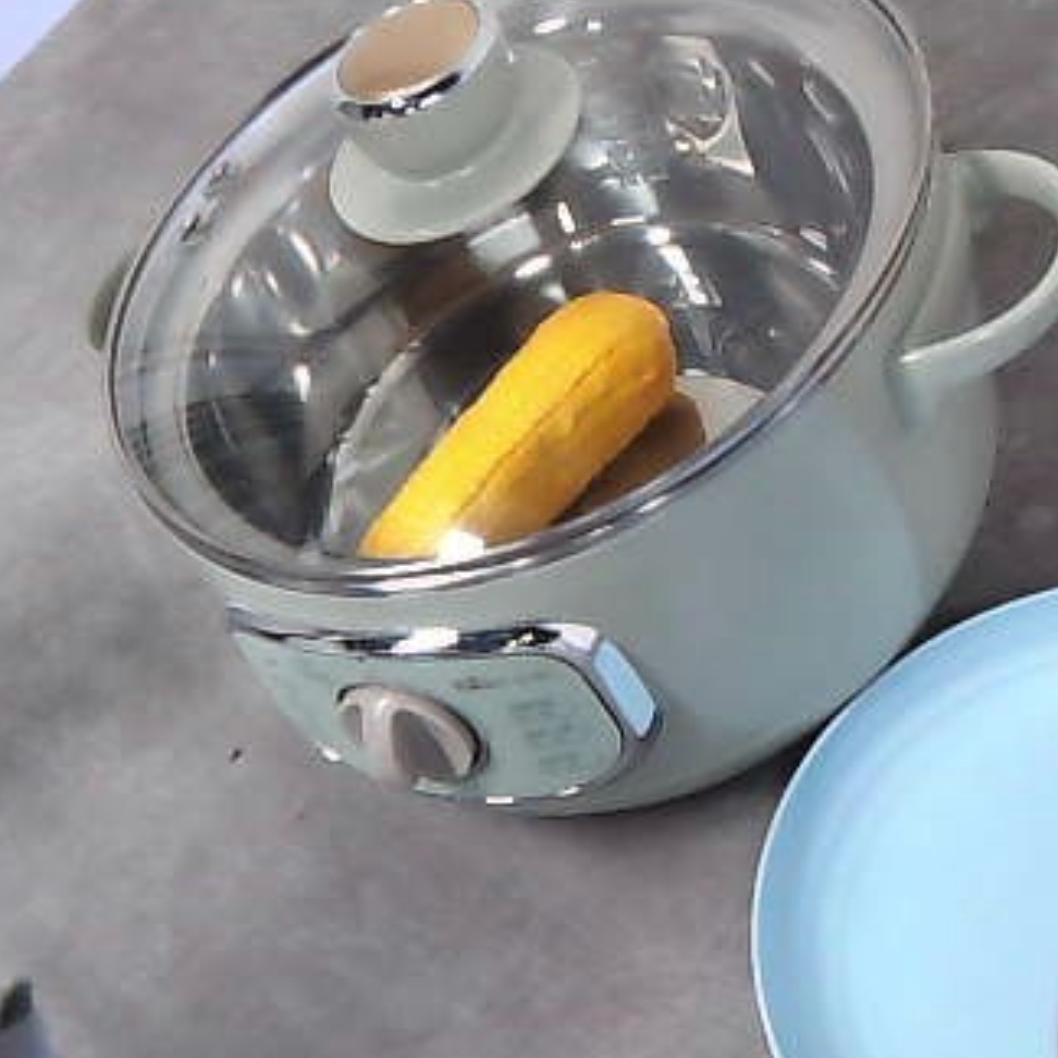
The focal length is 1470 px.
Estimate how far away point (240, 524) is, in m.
0.41
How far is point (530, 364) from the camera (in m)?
0.44
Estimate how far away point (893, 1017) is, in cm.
39.2
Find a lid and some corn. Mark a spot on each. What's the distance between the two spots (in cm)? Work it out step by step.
Lid: at (693, 135), depth ≈ 46.1 cm
Corn: at (592, 373), depth ≈ 44.0 cm
Offset in the image plane ≈ 8.5 cm
Depth offset = 46.1 - 44.0 = 2.1 cm
Total distance = √(offset in the image plane² + depth offset²) = √(8.5² + 2.1²) = 8.8 cm
